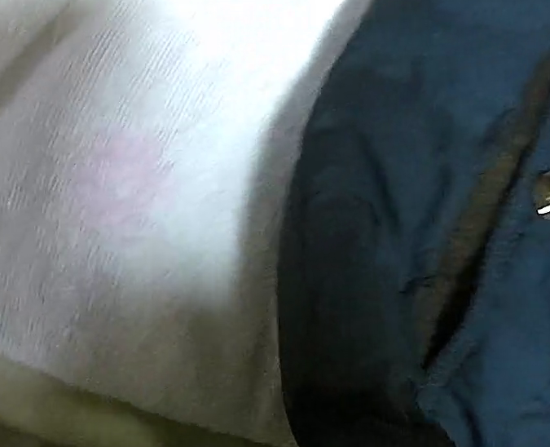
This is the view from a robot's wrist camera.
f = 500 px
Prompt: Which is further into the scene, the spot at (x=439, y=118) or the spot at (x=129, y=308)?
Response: When the spot at (x=439, y=118) and the spot at (x=129, y=308) are compared by camera distance, the farther is the spot at (x=439, y=118).

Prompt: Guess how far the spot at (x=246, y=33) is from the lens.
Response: The distance between the lens and the spot at (x=246, y=33) is 14.8 cm.

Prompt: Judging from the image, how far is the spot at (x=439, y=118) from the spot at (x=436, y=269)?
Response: Between the spot at (x=439, y=118) and the spot at (x=436, y=269), the distance is 5.0 cm.

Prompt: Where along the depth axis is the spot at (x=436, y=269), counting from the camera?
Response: From the viewpoint of this photo, the spot at (x=436, y=269) is 14.9 cm away.

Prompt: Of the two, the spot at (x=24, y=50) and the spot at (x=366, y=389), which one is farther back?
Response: Between the spot at (x=24, y=50) and the spot at (x=366, y=389), the object deeper in the scene is the spot at (x=24, y=50).

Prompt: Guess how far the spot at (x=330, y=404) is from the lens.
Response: The scene depth at the spot at (x=330, y=404) is 10.6 cm.

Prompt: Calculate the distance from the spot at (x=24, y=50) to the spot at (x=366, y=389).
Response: The spot at (x=366, y=389) lies at a distance from the spot at (x=24, y=50) of about 13.7 cm.

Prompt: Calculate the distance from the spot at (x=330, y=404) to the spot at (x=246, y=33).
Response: Measured in 3D, the distance from the spot at (x=330, y=404) to the spot at (x=246, y=33) is 10.9 cm.

